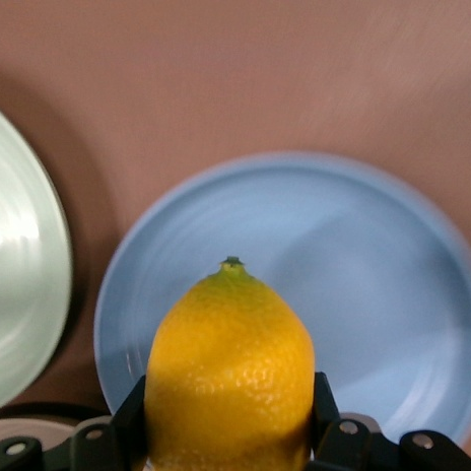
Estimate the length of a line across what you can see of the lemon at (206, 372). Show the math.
True span ~ 5.2 cm
Opposite edges: (147, 372), (313, 372)
Span in the image = 313 - 147 = 166 px
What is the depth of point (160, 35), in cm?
19.4
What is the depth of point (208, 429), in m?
0.108
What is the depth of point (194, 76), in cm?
19.6
